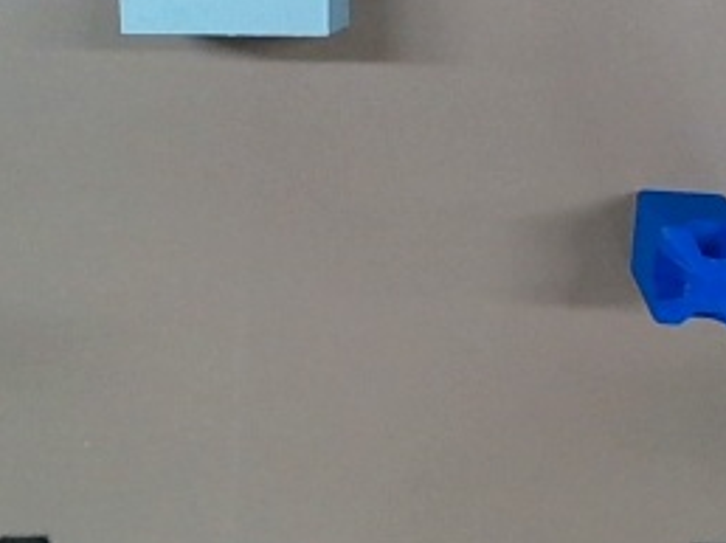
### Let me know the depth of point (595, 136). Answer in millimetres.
538 mm, roughly.

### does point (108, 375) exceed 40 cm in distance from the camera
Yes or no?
yes

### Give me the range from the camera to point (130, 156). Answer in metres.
Around 0.564 m.

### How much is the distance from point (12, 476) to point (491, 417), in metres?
They're about 0.263 m apart.

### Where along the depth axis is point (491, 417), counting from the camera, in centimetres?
Somewhere near 58.7 cm.

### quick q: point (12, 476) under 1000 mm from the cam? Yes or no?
yes

